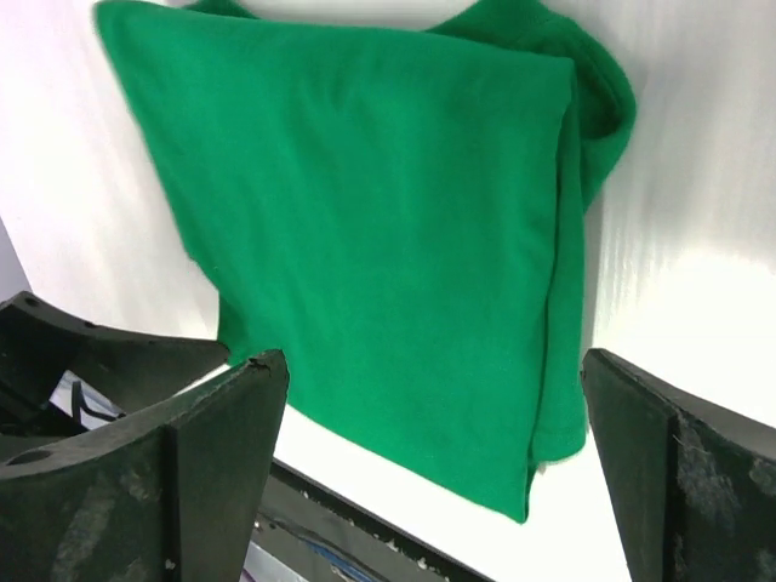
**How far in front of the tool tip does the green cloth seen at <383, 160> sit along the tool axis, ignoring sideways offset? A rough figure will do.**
That'd be 9 centimeters.

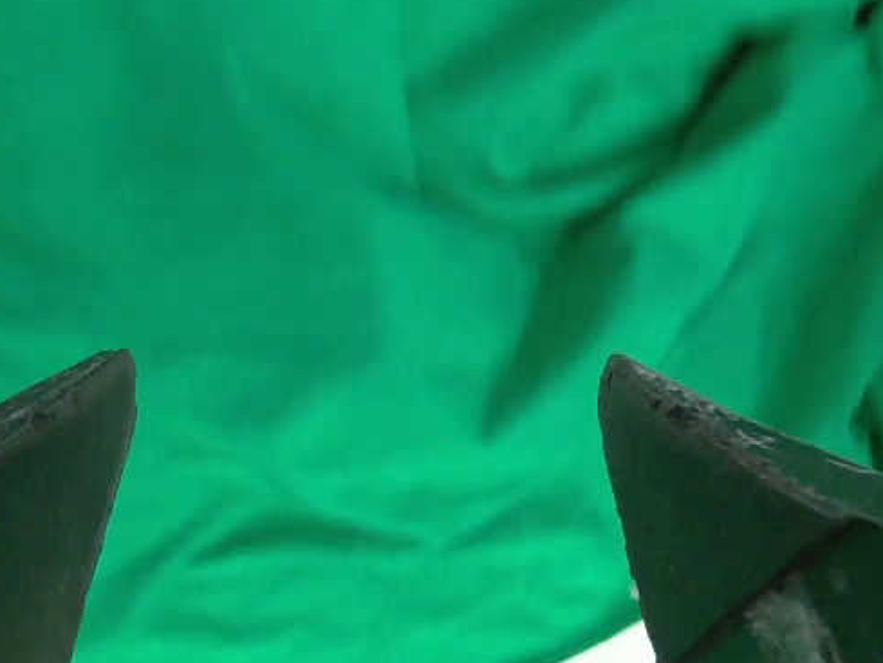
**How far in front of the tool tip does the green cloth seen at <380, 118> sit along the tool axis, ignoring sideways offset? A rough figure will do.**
That'd be 11 centimeters.

